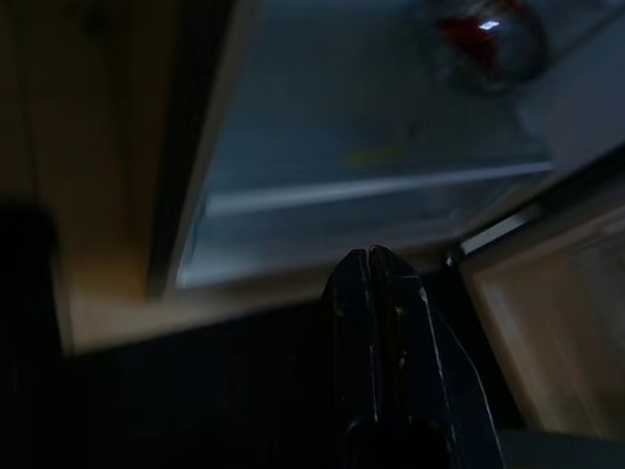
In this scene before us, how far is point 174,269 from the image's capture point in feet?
1.837

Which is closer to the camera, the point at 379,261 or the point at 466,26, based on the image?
the point at 379,261

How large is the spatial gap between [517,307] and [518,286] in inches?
1.62

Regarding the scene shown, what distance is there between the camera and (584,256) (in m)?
0.574

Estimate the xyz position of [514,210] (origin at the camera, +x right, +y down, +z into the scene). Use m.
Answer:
(0.275, -0.033, 0.670)

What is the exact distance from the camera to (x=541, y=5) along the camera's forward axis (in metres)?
0.535

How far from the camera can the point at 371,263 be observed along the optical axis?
9.2cm

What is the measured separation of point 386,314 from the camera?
0.077 meters

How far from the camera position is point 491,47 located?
0.549m

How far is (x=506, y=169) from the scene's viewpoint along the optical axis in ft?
1.862

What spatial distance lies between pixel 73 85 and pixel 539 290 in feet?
2.533

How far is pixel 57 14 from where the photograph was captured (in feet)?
2.736

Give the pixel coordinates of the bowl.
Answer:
[483,25]

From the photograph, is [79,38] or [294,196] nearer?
[294,196]

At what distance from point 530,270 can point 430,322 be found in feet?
2.155

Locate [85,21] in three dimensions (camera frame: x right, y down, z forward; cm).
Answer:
(-37.6, -35.3, 84.0)

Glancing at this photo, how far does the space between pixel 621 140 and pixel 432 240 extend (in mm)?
304

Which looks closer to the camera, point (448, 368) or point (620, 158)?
point (448, 368)
